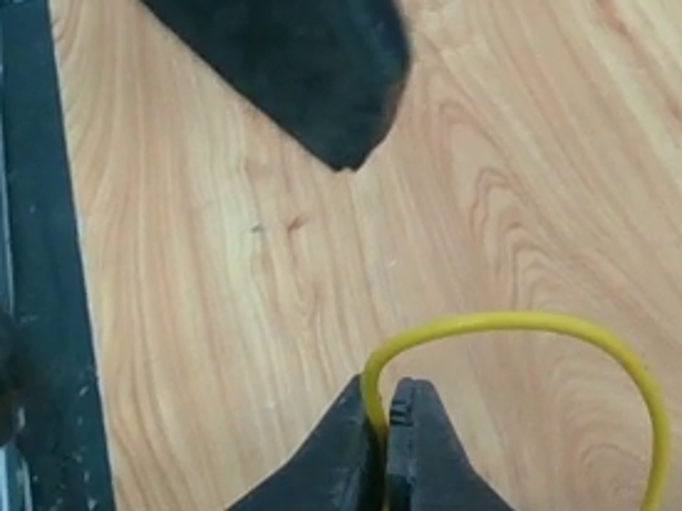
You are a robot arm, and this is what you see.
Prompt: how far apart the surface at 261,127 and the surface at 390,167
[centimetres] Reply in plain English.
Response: About 6.6 centimeters, straight-line.

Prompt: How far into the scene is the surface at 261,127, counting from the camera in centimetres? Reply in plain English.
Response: 47.3 centimeters.

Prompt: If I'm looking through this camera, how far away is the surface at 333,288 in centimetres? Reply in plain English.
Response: Close to 41.4 centimeters.

